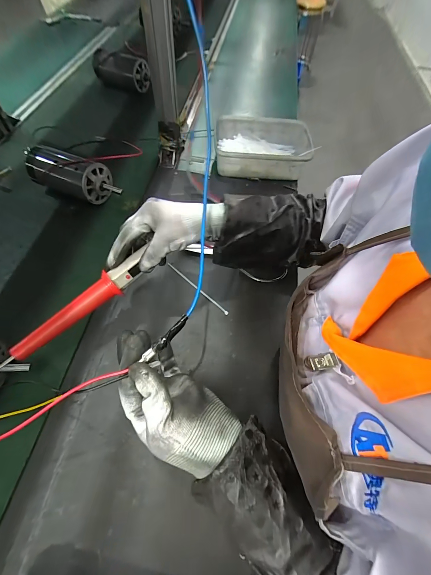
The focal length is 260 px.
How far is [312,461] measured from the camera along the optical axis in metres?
0.205

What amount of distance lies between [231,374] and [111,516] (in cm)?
22.0

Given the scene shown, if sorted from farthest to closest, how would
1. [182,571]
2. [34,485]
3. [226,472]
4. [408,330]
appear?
1. [34,485]
2. [182,571]
3. [226,472]
4. [408,330]

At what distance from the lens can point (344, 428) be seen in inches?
7.28

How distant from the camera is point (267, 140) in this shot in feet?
2.200

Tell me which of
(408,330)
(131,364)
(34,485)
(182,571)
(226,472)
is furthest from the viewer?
(34,485)

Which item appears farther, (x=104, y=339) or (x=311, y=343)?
(x=104, y=339)

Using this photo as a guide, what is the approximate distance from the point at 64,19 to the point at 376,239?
1631 mm

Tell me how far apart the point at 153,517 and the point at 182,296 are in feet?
0.998

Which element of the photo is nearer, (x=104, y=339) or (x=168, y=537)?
(x=168, y=537)

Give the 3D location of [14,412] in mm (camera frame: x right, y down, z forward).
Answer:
(-275, 171, 352)

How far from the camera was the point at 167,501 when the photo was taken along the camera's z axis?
1.028 feet

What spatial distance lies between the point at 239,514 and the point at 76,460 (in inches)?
8.96

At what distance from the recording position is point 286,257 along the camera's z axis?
409 mm

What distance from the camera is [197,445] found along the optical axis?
220 millimetres

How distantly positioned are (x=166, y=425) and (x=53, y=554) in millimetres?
231

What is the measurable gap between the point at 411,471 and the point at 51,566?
375mm

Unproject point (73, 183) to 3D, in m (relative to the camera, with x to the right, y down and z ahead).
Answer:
(-0.292, -0.213, 0.527)

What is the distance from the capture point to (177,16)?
0.983 m

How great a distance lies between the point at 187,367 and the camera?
39.4 centimetres

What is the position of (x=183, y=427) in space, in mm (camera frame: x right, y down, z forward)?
(-27, 120, 220)

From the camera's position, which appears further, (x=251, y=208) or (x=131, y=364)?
(x=251, y=208)

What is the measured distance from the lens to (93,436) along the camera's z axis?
1.118 feet
